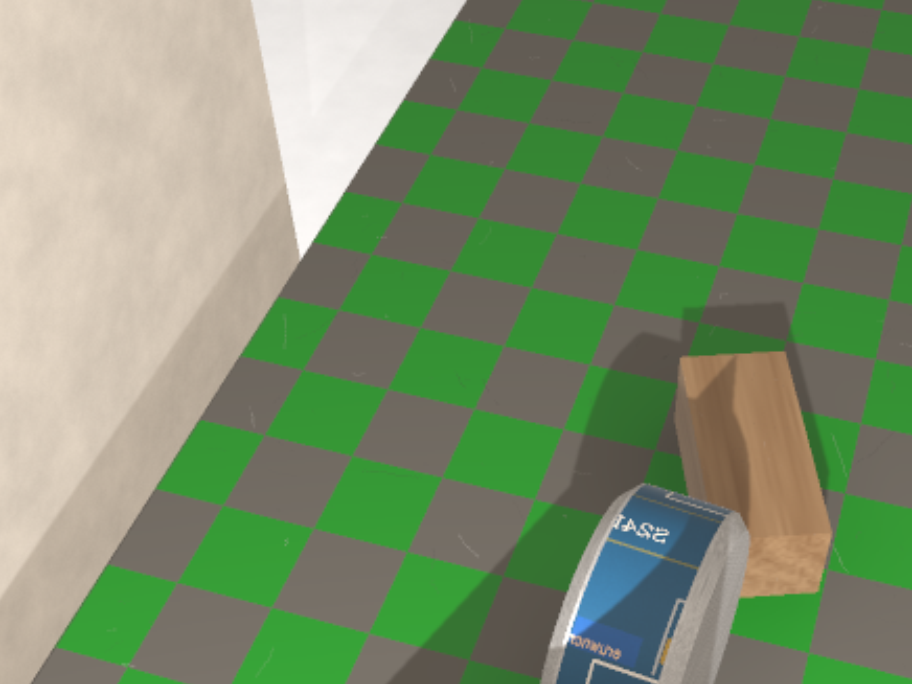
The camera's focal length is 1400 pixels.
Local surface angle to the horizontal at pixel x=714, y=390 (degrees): 0
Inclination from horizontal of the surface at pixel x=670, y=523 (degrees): 16
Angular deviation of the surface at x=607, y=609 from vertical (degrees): 64
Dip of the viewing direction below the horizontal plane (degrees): 45
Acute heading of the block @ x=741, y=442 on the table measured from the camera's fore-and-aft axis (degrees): 2
